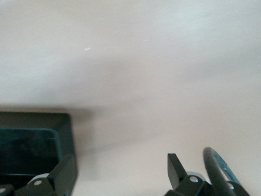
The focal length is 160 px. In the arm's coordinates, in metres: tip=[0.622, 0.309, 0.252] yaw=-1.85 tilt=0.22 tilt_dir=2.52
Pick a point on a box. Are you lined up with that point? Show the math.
Box: pixel (33, 147)
Where the gripper would land: (133, 90)
Error right in the picture ≈ -0.277 m
Error up in the picture ≈ -0.153 m
Picture right, in the arm's axes = (cos(yaw), sin(yaw)) = (cos(-1.85), sin(-1.85)) = (-0.276, -0.961)
Picture up, in the arm's axes = (-sin(yaw), cos(yaw)) = (0.961, -0.276)
Move = error right × picture right + error up × picture up = -0.277 × (-0.276, -0.961) + (-0.153) × (0.961, -0.276) = (-0.071, 0.308) m
Goal = tip + move = (0.622, 0.309) + (-0.071, 0.308) = (0.551, 0.617) m
Length of the move = √((-0.071)² + 0.308²) = 0.316 m
Lined up (within 0.02 m)? 0.316 ≥ 0.02, so no
